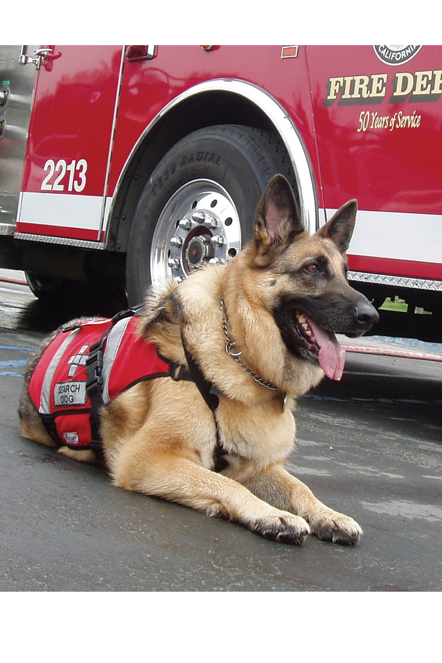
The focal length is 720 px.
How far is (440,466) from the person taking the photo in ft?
13.5

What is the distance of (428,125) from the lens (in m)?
3.95

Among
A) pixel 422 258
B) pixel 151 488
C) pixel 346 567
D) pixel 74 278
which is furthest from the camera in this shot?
pixel 74 278

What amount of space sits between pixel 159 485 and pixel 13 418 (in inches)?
58.8

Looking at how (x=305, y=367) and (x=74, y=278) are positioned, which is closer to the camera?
(x=305, y=367)

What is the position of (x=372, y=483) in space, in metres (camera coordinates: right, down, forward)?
(0.76, 0.76, 3.63)

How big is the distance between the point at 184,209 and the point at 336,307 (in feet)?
7.89

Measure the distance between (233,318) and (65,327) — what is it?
1.07 meters

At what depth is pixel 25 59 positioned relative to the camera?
644 cm

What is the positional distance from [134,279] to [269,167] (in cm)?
140

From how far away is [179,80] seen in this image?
205 inches

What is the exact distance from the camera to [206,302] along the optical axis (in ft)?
10.5

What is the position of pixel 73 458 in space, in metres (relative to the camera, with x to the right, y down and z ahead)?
(-0.70, 0.61, 3.45)

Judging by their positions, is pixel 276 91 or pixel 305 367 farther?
pixel 276 91

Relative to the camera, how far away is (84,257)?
22.5 feet

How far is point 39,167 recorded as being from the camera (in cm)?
634

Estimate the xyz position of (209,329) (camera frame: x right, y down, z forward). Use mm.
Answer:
(-50, -9, 3131)

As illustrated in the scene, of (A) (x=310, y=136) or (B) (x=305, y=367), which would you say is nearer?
(B) (x=305, y=367)

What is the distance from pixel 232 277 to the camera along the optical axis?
3259 millimetres

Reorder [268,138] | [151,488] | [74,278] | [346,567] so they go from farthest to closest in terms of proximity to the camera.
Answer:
1. [74,278]
2. [268,138]
3. [151,488]
4. [346,567]

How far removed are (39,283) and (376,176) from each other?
20.0 ft

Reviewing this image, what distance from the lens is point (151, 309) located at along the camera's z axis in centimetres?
338

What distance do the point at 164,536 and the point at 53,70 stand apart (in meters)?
5.00
